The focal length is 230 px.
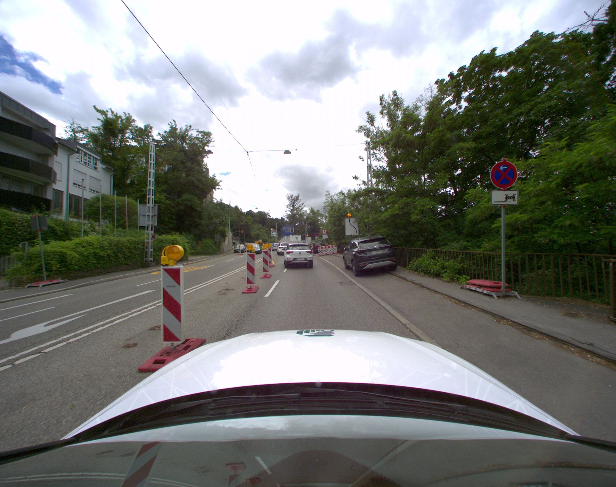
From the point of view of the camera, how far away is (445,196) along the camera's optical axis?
15336mm

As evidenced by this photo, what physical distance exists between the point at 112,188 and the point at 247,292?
38542 mm

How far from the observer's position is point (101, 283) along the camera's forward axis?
36.0 ft

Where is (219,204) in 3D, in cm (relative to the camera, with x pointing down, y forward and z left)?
(-609, 3777, 1525)

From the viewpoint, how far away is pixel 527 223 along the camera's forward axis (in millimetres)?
5848

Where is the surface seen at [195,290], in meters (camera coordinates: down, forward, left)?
(1.60, 7.78, 3.93)

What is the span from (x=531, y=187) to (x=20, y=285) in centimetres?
1794

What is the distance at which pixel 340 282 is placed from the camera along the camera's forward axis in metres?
9.13

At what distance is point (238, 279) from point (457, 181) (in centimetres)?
1390

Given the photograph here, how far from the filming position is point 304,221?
5519cm

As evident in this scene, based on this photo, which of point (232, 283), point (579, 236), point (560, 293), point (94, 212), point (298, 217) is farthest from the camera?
point (298, 217)

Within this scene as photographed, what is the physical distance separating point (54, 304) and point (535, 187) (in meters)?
13.1

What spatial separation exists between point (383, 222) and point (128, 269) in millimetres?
16232

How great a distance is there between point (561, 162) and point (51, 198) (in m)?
35.3

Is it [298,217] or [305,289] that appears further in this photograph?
[298,217]

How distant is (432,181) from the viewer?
10747 mm

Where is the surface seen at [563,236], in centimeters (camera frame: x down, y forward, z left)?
(-11, 510, -556)

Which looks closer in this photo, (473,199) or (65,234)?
(473,199)

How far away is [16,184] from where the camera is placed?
854 inches

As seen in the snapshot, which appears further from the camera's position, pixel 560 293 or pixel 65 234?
pixel 65 234

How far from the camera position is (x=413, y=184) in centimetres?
1073

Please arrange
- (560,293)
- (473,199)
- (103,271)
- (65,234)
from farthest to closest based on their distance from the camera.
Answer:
(65,234) → (103,271) → (473,199) → (560,293)

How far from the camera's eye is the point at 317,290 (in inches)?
289
